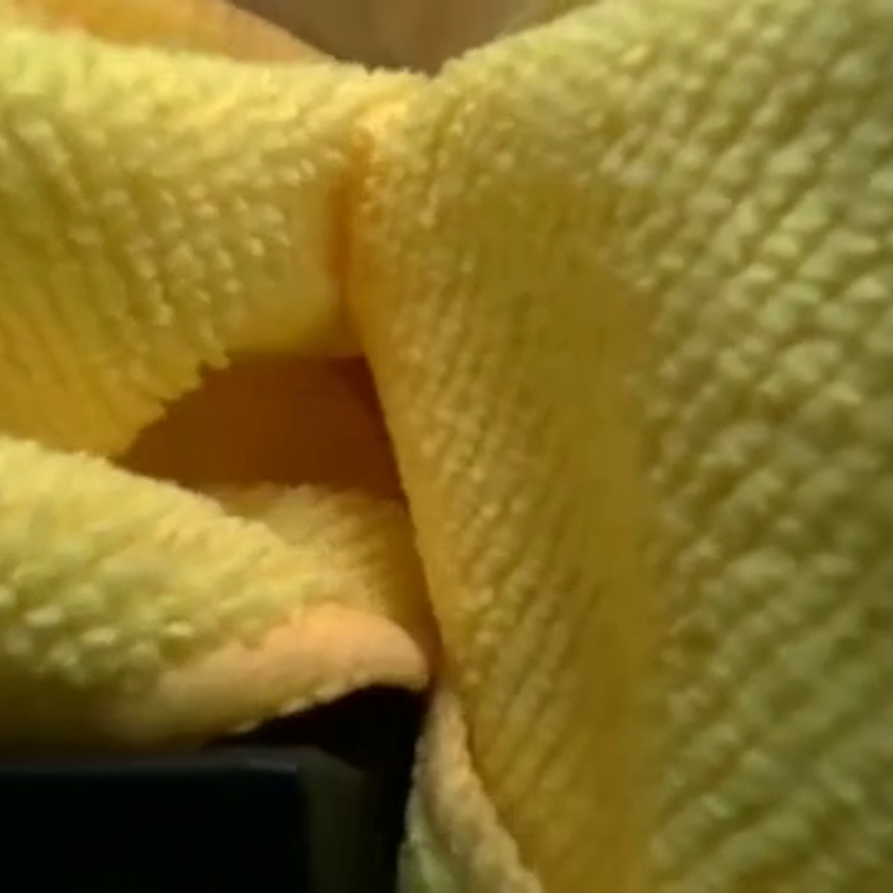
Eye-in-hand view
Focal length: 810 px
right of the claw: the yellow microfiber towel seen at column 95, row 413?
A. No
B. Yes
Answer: A
